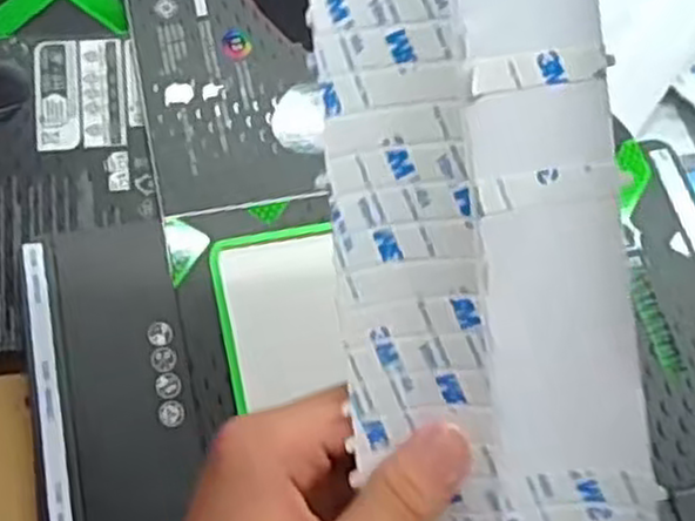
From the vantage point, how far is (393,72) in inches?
10.34

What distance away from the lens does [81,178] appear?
1.329ft

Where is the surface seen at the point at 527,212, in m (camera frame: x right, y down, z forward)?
(0.053, -0.016, 0.281)

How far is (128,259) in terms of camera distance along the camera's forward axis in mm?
394

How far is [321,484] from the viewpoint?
28.6 cm

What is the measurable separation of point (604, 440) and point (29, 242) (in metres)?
0.25

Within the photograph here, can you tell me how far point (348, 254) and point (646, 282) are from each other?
0.675 feet

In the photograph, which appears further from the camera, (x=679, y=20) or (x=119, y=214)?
(x=679, y=20)

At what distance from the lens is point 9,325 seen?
15.30 inches

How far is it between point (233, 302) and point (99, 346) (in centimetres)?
6.3

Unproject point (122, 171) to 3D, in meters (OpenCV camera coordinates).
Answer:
(-0.109, -0.043, 0.410)

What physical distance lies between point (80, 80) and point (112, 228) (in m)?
0.08

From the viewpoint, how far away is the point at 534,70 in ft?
0.90

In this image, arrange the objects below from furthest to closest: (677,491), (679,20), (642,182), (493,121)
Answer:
(679,20)
(642,182)
(677,491)
(493,121)

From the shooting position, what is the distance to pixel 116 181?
408 millimetres

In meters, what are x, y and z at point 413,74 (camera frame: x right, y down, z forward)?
(0.019, -0.056, 0.264)

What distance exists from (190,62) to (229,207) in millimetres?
77

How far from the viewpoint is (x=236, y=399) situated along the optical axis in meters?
0.38

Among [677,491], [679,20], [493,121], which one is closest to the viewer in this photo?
[493,121]

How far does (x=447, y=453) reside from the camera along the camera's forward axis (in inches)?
11.20

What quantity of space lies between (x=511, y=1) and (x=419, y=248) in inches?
3.09
